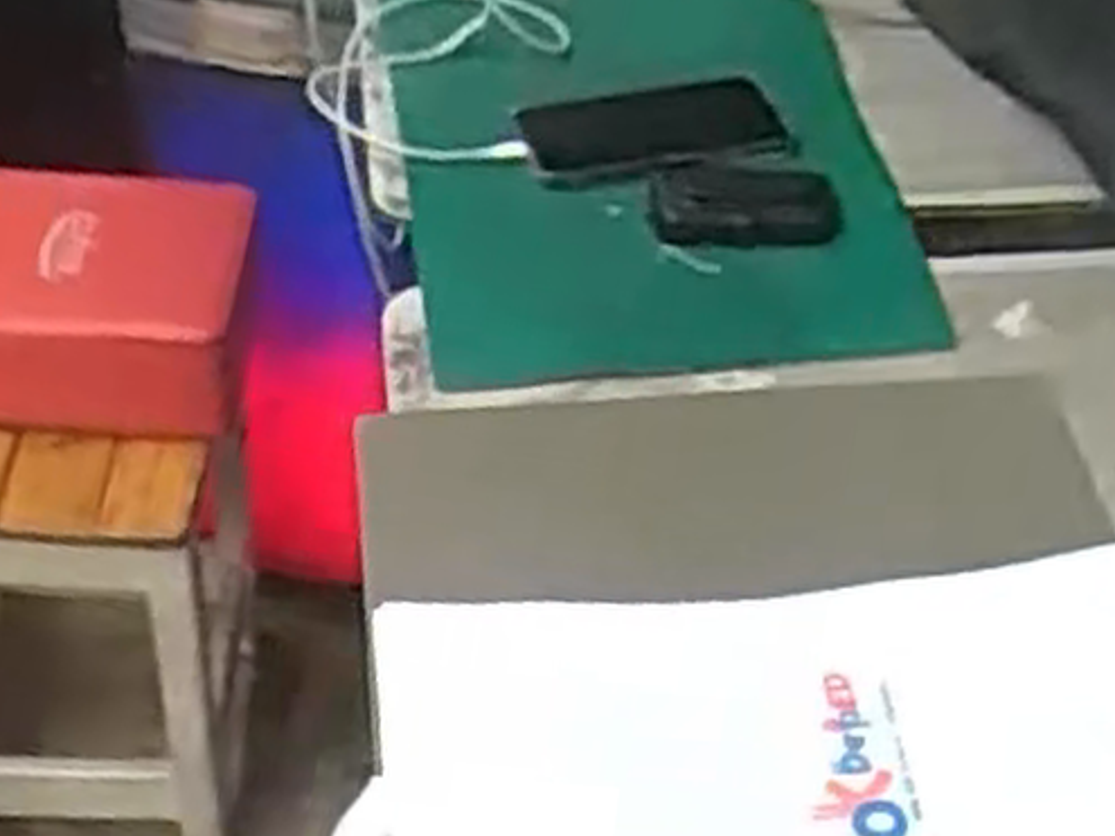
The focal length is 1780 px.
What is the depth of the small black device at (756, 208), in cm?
106.5
